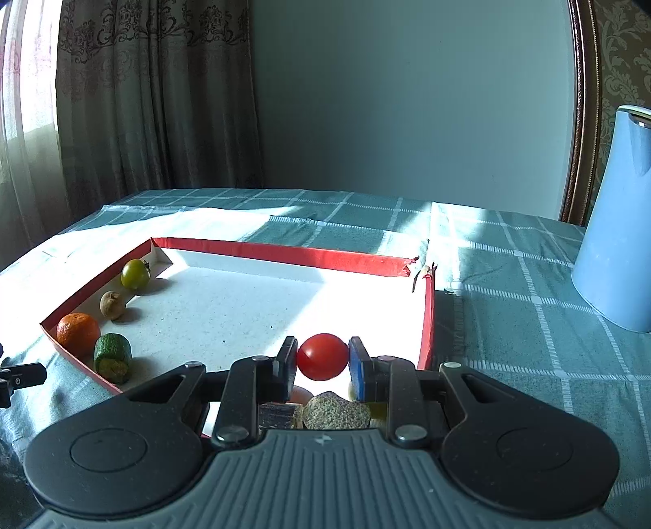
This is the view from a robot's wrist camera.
### distance camera the green tomato near x=135, y=274
Use cm. Reply in plain English.
Around 28.2 cm.

### distance camera the red tray near x=285, y=252
Use cm. Reply in plain English.
Around 29.4 cm.

### distance camera point x=303, y=293
Use cm. Reply in plain English.
Around 27.8 cm.

### distance camera the small brown fruit near x=112, y=304
Use cm. Reply in plain English.
Around 24.1 cm.

### distance camera the dark block near x=277, y=414
Use cm. Reply in plain English.
Around 13.8 cm.

### distance camera the red cherry tomato near x=322, y=356
Use cm. Reply in plain English.
Around 11.6 cm.

### How far do you reckon the red tray near x=285, y=252 is from the green tomato near x=135, y=274 (cm)? Reply in plain English.
~16.5 cm

### Which of point x=319, y=129 or point x=277, y=343 is the shorter distance from the camera? Reply in plain English.
Point x=277, y=343 is nearer the lens.

